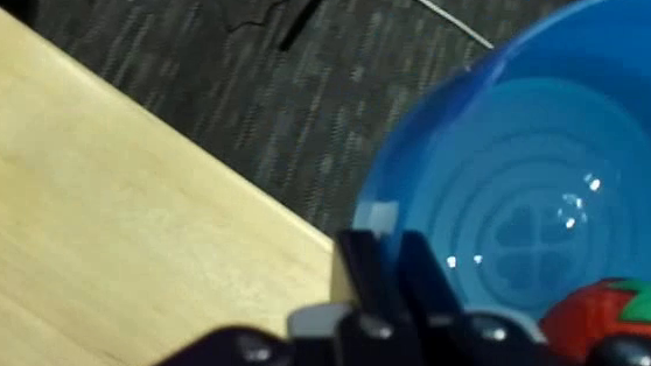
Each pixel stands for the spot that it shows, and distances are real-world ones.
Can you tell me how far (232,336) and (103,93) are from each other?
0.842 ft

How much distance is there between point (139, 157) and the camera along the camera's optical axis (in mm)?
350

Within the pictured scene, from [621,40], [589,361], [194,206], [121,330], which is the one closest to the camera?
[589,361]

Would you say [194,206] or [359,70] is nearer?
[194,206]

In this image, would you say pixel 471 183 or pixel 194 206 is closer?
pixel 471 183

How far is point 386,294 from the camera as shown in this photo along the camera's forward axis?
140 millimetres

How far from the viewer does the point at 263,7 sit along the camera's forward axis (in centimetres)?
168.0

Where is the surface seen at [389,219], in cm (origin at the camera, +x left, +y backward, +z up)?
(-1.2, -16.6, -0.7)

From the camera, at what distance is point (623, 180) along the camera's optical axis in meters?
0.21

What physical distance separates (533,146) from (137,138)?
19.4 centimetres

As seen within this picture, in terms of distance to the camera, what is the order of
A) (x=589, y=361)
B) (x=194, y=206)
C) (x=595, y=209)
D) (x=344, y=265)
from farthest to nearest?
(x=194, y=206) → (x=595, y=209) → (x=344, y=265) → (x=589, y=361)

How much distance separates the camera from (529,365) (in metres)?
0.12

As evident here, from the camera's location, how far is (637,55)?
19.6 cm

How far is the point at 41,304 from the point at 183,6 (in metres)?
1.36

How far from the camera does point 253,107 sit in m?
1.58

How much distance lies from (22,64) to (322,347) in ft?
0.86

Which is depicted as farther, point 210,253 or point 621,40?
point 210,253

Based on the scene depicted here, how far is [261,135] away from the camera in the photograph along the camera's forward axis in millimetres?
1563

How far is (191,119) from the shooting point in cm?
151.9

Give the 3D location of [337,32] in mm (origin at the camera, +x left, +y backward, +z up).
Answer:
(-21, -1724, 301)

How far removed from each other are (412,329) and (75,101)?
255mm

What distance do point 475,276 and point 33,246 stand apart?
18.3 cm

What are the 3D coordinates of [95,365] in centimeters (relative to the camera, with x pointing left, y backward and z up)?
(8.5, -30.9, -6.8)
